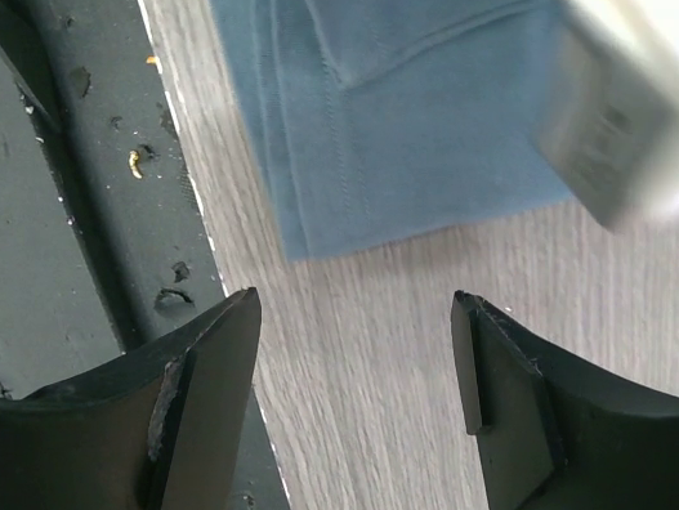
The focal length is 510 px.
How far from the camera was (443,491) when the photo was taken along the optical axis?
0.234 meters

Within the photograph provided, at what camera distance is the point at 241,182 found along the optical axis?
0.176m

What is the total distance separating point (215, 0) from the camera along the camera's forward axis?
15.6cm

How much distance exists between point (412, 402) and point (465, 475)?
51 millimetres

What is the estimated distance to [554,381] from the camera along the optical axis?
0.265 feet

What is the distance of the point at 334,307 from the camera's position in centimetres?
19.6

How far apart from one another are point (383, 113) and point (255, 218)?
5.8 centimetres

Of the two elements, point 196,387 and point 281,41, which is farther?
point 281,41

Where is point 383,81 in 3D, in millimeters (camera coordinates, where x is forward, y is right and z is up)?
(166, 15, 58)

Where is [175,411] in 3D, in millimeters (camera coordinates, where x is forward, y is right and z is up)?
(87, -28, -27)

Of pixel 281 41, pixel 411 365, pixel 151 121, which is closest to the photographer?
pixel 281 41

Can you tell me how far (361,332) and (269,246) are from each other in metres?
0.050

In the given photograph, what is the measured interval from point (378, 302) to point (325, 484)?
93mm

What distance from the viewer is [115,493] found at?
68mm

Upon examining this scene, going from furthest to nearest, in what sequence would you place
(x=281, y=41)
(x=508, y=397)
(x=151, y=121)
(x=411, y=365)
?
(x=411, y=365) → (x=151, y=121) → (x=281, y=41) → (x=508, y=397)

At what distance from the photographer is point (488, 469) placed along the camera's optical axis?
112 millimetres

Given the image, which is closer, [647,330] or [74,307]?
[74,307]

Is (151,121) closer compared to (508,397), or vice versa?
(508,397)

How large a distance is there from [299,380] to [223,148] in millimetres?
97

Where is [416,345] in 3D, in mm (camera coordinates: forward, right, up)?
(205, 32, -37)

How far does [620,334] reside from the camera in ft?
0.687

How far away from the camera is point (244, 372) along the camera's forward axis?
0.438ft

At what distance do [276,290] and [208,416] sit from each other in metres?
0.090
